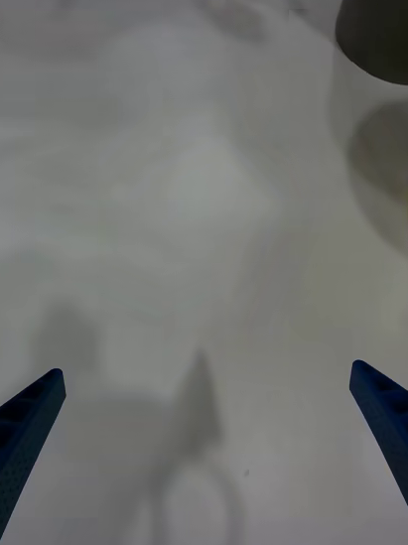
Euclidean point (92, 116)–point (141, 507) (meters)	0.359
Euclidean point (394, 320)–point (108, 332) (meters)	0.258
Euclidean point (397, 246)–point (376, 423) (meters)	0.310
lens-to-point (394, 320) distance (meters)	0.360
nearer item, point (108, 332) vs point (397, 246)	point (108, 332)
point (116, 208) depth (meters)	0.363
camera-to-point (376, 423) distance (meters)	0.125
